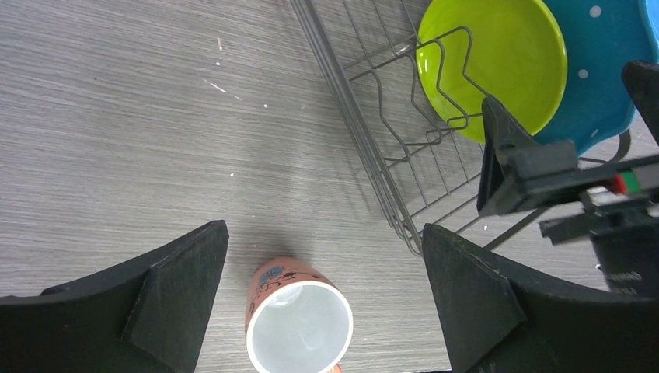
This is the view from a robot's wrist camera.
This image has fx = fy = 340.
estimated depth of the surface at column 446, row 296: 120 millimeters
camera range to the surface at column 400, row 179: 376 millimeters
sensor-to-surface at column 285, row 115 distance: 329 millimeters
camera depth of the surface at column 90, row 284: 77 millimeters
the surface at column 90, row 284 to the surface at column 285, row 115 straight line: 269 millimeters
more remote of the surface at column 639, row 85 and the surface at column 180, row 78: the surface at column 180, row 78
the surface at column 127, row 204 ↔ the surface at column 639, row 85 distance: 386 millimeters
